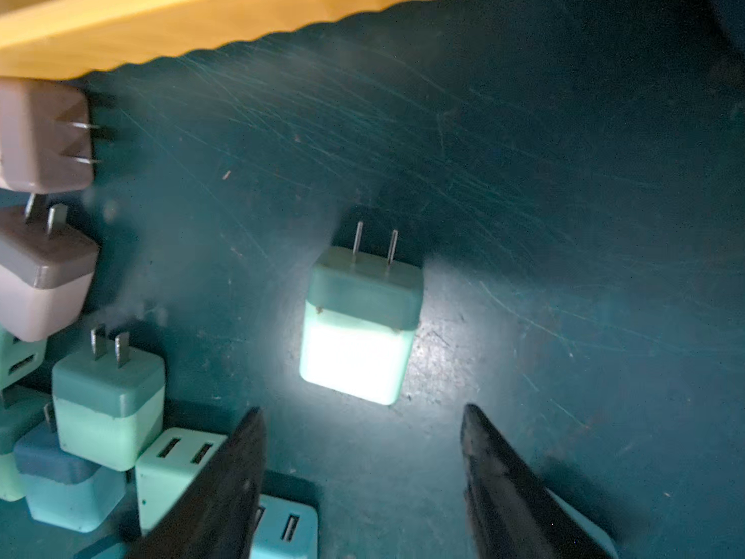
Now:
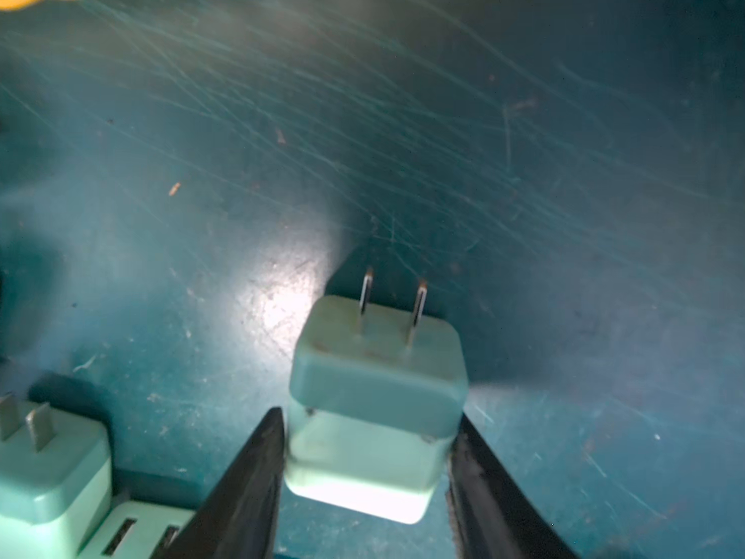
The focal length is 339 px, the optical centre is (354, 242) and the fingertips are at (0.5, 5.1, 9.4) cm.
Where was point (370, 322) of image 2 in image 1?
[361, 258]
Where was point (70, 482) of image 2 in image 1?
[141, 389]
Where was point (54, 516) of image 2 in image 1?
[129, 413]
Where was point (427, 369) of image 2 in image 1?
[397, 282]
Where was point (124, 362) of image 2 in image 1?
[181, 306]
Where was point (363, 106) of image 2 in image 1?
[349, 116]
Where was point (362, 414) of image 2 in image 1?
[353, 312]
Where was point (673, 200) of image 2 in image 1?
[551, 172]
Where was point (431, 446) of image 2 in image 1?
[399, 338]
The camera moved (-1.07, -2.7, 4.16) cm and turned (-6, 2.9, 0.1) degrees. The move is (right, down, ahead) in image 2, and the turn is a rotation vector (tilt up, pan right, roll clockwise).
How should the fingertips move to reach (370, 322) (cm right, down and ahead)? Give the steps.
In image 1: (361, 258)
Lens distortion: small
With the camera's turn undone = (361, 258) rotated by (6, -2.9, -0.1) degrees = (344, 222)
Shift in y = 222 − 322 = -100 px
Pixels from centre = 222 − 242 = -20 px
Depth = (focal length × move down − pixels from centre × move ahead) / shift = (339 × (-2.7) − (-20) × 4.16) / (-100) = (-915.3 − (-83.2)) / (-100) = -832.1 / (-100) = 8.3 cm
Right of the camera ≈ 0.4 cm
Down from the camera ≈ 1.8 cm
From the fingertips = (right, down, depth) − fingertips = (0.4, 1.8, 8.3) − (0.5, 5.1, 9.4) = (-0.1, -3.3, -1.1) cm
Would closing now pinch that exact spot? no
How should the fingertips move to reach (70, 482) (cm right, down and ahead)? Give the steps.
In image 1: (141, 389)
Lens distortion: small
With the camera's turn undone = (141, 389) rotated by (6, -2.9, -0.1) degrees = (126, 353)
Shift in y = 353 − 482 = -129 px
Pixels from centre = 353 − 242 = 111 px
Depth = (focal length × move down − pixels from centre × move ahead) / shift = (339 × (-2.7) − 111 × 4.16) / (-129) = (-915.3 − 461.76) / (-129) = -1377.06 / (-129) = 10.7 cm
Right of the camera ≈ -9.0 cm
Down from the camera ≈ 7.1 cm
From the fingertips = (right, down, depth) − fingertips = (-9.0, 7.1, 10.7) − (0.5, 5.1, 9.4) = (-9.5, 2.0, 1.3) cm
Would closing now pinch that exact spot? no
